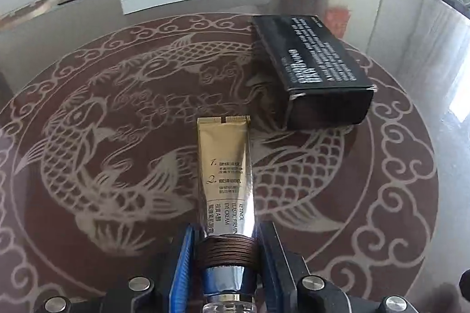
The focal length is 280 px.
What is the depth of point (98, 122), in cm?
18.1
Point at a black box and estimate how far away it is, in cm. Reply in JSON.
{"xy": [328, 90], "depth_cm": 14.4}
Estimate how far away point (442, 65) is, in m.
0.23
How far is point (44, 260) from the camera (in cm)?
12.1
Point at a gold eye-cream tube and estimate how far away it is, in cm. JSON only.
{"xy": [227, 256], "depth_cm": 9.6}
